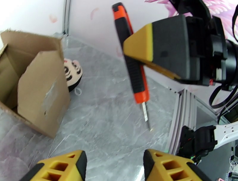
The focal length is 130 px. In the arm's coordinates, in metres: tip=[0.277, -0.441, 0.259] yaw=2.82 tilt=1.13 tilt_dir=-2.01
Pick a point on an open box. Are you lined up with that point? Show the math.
Open box: at (35, 89)
Spot straight below the gripper: (94, 166)
Gap right in the picture ≈ -0.114 m
Gap up in the picture ≈ 0.085 m
Picture right, in the arm's axes = (cos(yaw), sin(yaw)) = (cos(2.82), sin(2.82)) = (-0.949, 0.316)
Picture up, in the arm's axes = (-sin(yaw), cos(yaw)) = (-0.316, -0.949)
Move = gap right × picture right + gap up × picture up = -0.114 × (-0.949, 0.316) + 0.085 × (-0.316, -0.949) = (0.081, -0.117) m
New position = tip + move = (0.277, -0.441) + (0.081, -0.117) = (0.358, -0.558) m
Length of the move = √(0.081² + (-0.117)²) = 0.142 m
Lined up (within 0.02 m)? 0.142 ≥ 0.02, so no
